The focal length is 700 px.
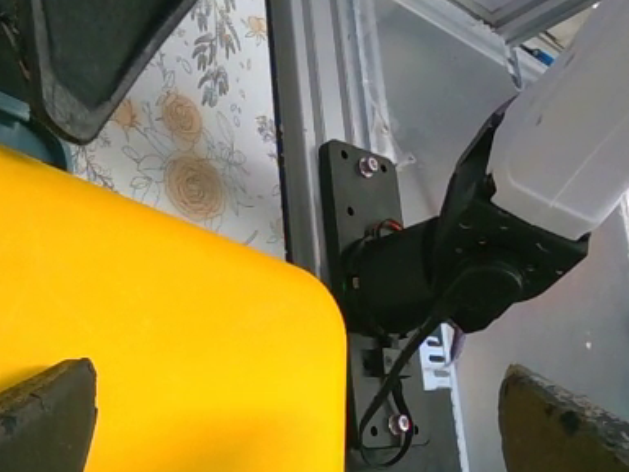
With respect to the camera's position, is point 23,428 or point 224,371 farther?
point 224,371

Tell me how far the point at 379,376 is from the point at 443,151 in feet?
0.741

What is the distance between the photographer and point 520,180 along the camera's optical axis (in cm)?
32.3

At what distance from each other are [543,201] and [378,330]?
5.73 inches

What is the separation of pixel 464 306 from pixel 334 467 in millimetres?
196

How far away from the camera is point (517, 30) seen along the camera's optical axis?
0.706m

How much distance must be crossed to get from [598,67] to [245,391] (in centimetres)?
19.3

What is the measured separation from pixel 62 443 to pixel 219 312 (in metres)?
0.061

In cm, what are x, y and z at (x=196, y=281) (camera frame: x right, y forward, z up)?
(-3.0, 18.0, -1.2)

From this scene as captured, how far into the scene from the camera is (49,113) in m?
0.143

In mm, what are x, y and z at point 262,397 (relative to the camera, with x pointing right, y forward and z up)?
(-14, 182, -43)

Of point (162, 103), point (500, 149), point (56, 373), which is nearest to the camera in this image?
point (56, 373)

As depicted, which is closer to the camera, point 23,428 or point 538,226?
point 23,428

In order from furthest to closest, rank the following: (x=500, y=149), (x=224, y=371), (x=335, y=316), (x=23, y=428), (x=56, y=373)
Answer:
(x=500, y=149) > (x=335, y=316) > (x=224, y=371) > (x=56, y=373) > (x=23, y=428)

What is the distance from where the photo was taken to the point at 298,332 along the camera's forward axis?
19.8 centimetres

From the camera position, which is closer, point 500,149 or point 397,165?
point 500,149

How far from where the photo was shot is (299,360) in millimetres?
195

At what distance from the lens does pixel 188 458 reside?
0.528 feet

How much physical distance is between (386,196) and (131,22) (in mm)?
346

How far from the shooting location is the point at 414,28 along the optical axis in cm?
60.3

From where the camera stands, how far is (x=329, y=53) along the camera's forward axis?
0.508m

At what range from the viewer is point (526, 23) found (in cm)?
69.9

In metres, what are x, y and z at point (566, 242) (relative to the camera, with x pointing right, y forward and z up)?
(0.119, 0.336, -0.004)
